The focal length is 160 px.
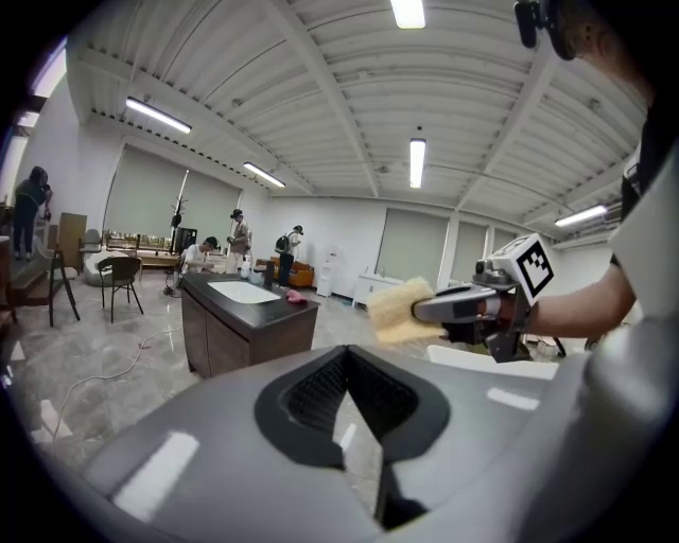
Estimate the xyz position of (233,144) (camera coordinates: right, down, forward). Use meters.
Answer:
(-2.221, -2.518, 2.364)

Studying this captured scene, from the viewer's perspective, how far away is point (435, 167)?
7.017 ft

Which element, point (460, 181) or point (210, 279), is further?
point (460, 181)

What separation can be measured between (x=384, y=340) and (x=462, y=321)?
96 mm

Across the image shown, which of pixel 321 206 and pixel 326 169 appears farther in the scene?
pixel 321 206

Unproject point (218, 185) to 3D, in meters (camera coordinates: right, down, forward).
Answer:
(-3.541, -2.363, 3.511)

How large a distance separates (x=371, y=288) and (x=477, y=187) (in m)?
2.79

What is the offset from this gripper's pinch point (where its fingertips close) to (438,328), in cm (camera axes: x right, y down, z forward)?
(10.9, 2.0, 6.2)

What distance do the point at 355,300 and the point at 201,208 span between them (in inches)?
185.68

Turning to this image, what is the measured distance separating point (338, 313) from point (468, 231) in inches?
138.10

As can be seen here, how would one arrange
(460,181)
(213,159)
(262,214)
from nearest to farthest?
(460,181) → (213,159) → (262,214)

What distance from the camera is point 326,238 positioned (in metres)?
4.28

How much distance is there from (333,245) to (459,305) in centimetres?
412.0

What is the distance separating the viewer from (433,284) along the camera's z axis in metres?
3.48

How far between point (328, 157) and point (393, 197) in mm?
1720

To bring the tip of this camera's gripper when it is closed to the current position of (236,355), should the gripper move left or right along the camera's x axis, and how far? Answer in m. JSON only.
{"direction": "left", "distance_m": 0.462}

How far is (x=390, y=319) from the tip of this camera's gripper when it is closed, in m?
0.09

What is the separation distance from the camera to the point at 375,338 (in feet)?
7.28

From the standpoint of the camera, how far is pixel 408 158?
7.234 ft

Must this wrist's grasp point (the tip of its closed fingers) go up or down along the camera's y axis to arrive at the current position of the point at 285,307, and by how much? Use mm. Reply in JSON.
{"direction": "down", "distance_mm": 138}

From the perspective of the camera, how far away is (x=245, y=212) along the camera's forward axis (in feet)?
14.68

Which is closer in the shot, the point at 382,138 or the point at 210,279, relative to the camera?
the point at 210,279

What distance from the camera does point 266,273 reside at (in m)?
0.99

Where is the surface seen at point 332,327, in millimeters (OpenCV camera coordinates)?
(-165, 901, 2351)

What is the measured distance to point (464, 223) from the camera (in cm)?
318.6

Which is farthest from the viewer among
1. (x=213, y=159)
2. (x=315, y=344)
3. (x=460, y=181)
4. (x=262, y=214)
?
(x=262, y=214)

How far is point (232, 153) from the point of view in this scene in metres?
2.69
